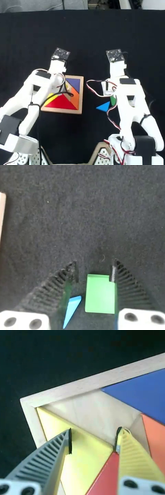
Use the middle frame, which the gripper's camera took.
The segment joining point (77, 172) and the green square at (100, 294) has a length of 0.11 metres.
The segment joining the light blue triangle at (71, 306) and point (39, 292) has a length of 0.06 metres.
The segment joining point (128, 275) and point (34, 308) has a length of 0.06 metres.
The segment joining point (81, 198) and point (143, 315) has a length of 0.10 metres.
